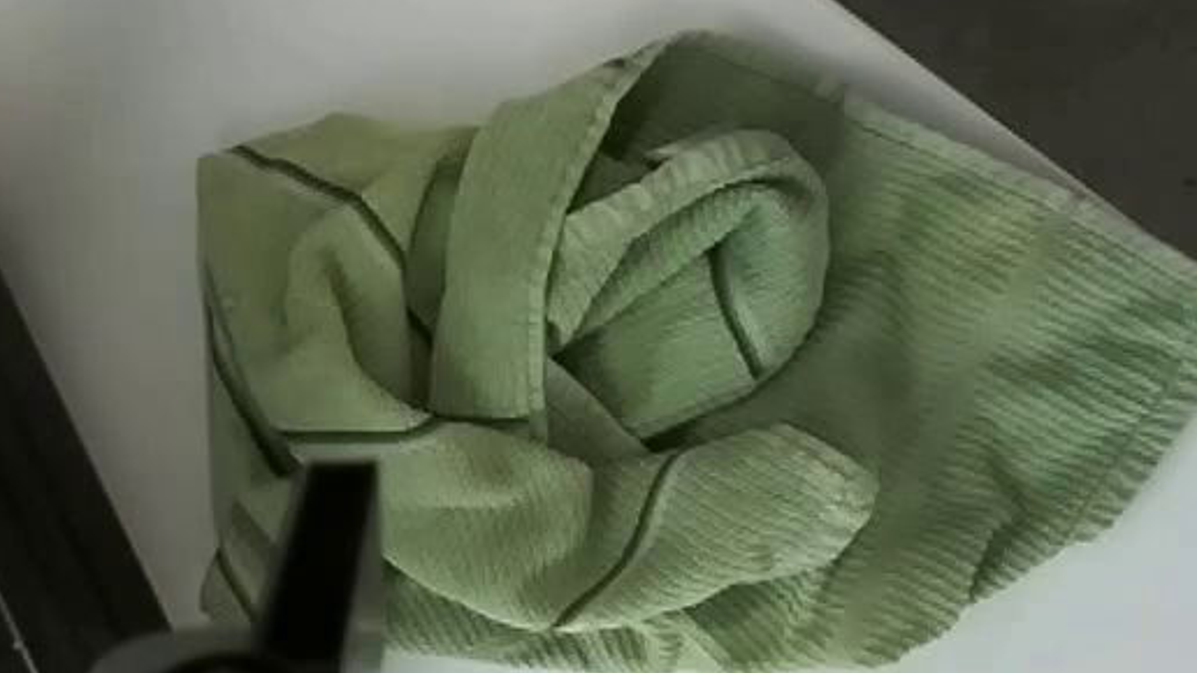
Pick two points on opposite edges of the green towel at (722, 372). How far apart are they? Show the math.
True size ≈ 21.3 cm
Edge pixels: (722, 45), (722, 671)
Size in pixels = 671 - 45 = 626 px
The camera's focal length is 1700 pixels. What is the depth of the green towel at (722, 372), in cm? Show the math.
Distance = focal length · true size / size in pixels = 1700 · 21.3 / 626 = 57.8 cm
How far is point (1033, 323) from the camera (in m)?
0.57
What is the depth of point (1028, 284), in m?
0.56
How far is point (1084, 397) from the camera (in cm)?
56.8
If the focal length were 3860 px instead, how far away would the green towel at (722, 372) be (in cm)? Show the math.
Distance = focal length · true size / size in pixels = 3860 · 21.3 / 626 = 131.3 cm
